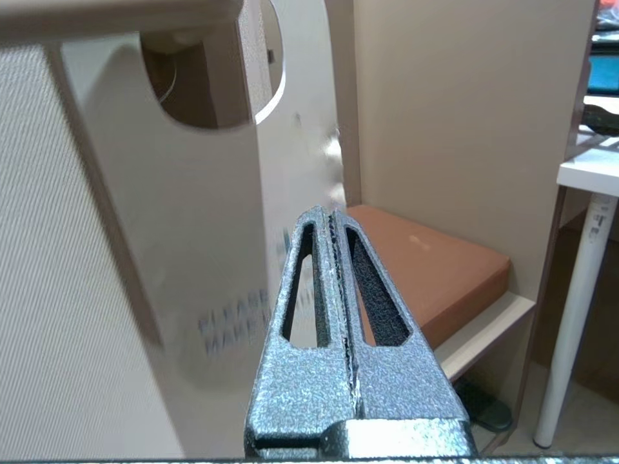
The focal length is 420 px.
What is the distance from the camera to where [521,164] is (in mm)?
786

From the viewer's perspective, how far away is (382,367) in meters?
0.068

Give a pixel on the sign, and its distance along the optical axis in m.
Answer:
(187, 225), 0.149 m

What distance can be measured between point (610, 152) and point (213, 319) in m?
0.838

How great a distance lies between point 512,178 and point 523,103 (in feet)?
0.453

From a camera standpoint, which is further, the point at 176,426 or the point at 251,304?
the point at 176,426

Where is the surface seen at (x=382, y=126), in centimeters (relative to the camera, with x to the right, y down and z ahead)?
(17.2, -25.0, 101.0)

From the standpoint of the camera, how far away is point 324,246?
0.321 ft

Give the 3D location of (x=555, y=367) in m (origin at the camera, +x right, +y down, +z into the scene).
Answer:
(0.523, 0.290, 0.907)

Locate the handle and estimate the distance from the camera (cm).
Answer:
(51,19), 9.0 cm

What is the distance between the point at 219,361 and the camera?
18.0 cm

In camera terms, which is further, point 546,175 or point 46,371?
point 546,175

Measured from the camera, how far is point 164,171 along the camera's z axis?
0.138 meters

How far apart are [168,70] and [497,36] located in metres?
0.737

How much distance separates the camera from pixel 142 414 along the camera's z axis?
8.99 inches

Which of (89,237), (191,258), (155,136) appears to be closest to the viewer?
(155,136)

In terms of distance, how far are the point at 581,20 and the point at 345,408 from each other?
2.543ft

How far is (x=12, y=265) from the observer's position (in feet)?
0.541

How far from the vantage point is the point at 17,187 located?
15.8 centimetres
